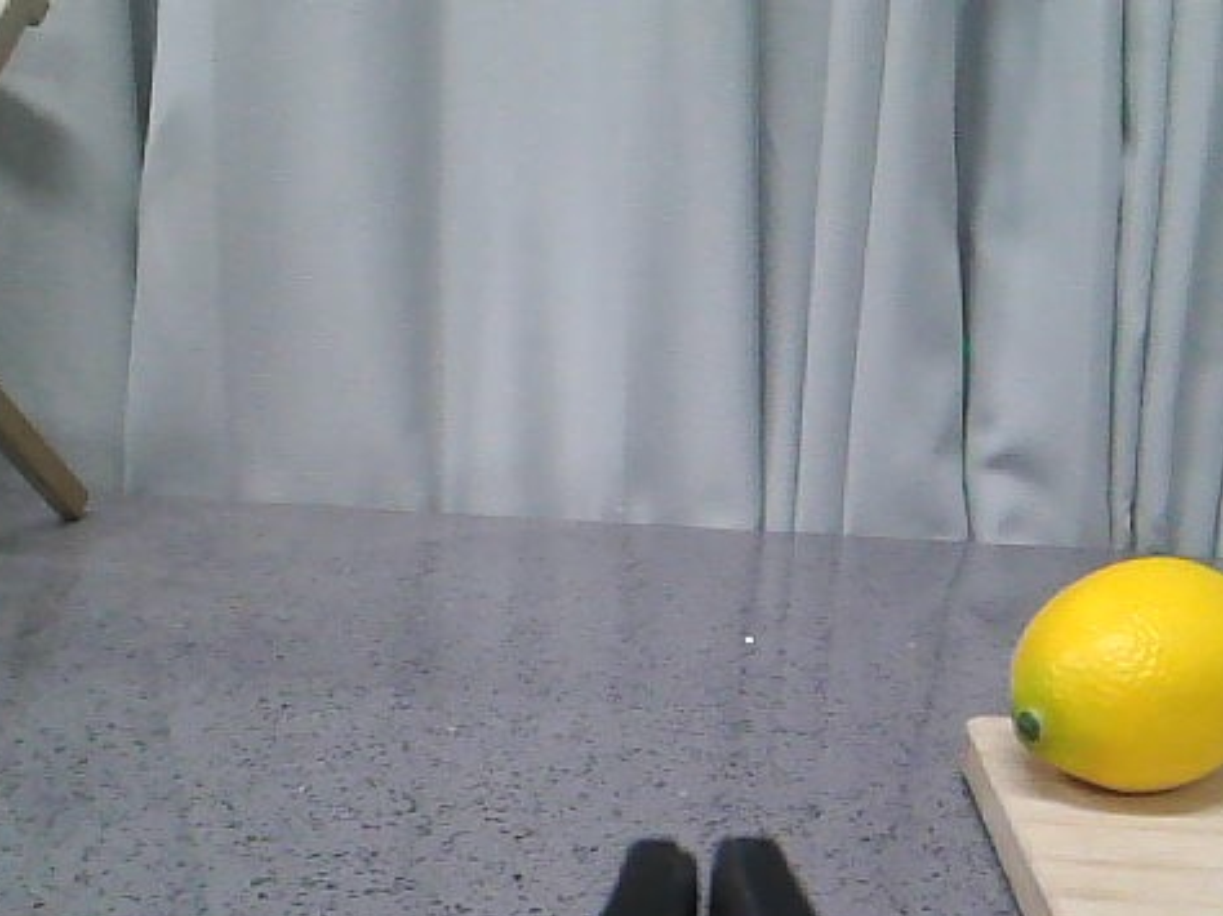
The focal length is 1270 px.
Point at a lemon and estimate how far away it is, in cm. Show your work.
Pixel: (1146, 669)
Endpoints: (1148, 558), (1148, 793)
Apparent span = 793 − 558 = 235 px
Actual span ≈ 6.9 cm
Distance from the camera = focal length × actual span / apparent span = 1270 × 6.9 / 235 = 37.3 cm
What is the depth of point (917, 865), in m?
0.365
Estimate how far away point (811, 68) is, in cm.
68.2
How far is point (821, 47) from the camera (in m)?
0.675
